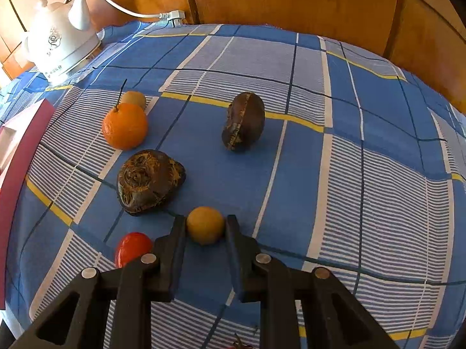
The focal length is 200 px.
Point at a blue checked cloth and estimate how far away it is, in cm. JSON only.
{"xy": [337, 169], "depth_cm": 12.6}
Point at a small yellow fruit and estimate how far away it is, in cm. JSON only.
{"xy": [205, 224], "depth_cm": 10.8}
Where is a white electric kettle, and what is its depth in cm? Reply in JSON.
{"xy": [58, 44], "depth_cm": 23.1}
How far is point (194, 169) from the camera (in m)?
0.146
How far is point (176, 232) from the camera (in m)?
0.099
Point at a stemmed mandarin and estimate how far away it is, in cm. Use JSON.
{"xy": [125, 125], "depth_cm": 14.5}
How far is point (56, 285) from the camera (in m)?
0.105
